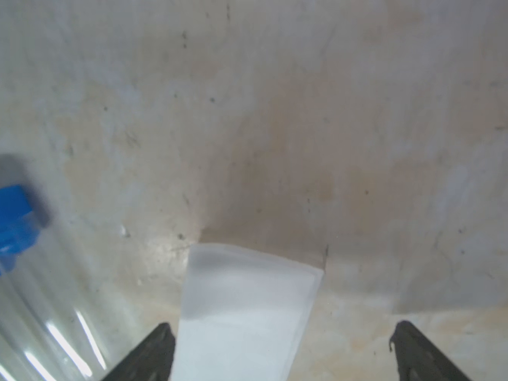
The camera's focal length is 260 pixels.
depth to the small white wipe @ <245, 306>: 105 millimeters
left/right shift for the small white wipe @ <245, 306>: 17 millimeters to the left
